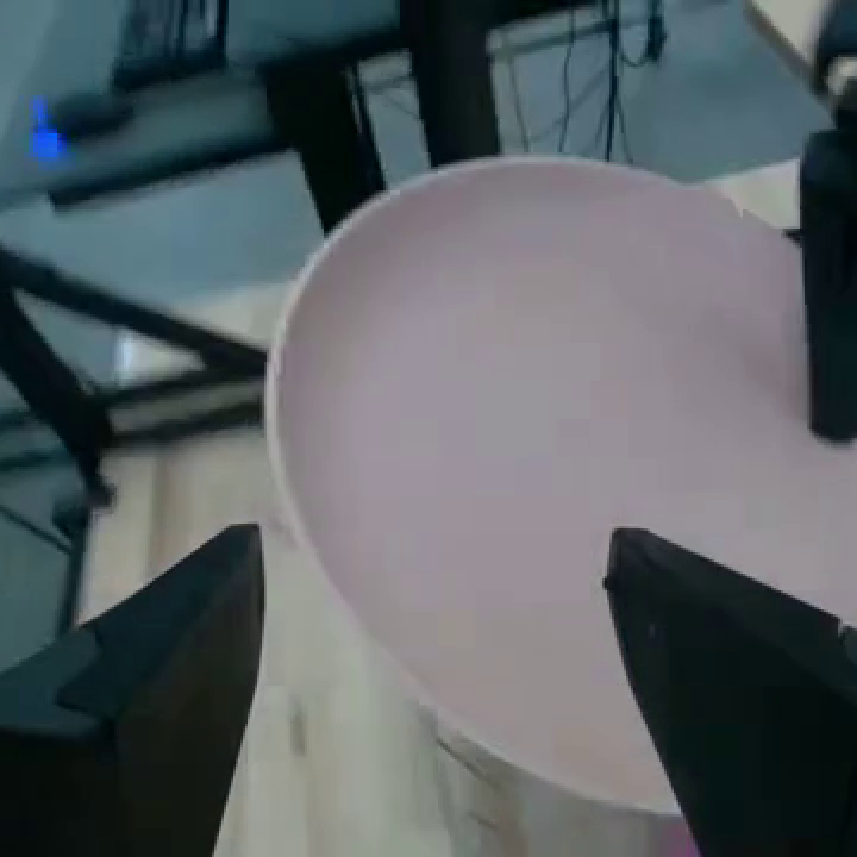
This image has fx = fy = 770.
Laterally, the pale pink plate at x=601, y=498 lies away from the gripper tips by six centimetres right.
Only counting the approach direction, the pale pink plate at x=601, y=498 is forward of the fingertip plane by twelve centimetres.
